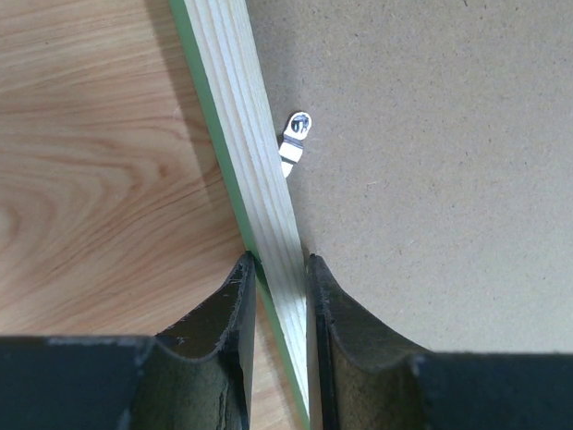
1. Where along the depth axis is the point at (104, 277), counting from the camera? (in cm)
13.4
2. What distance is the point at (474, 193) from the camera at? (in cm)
18.4
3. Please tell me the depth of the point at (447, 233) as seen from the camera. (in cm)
18.7
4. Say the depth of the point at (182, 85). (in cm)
12.1
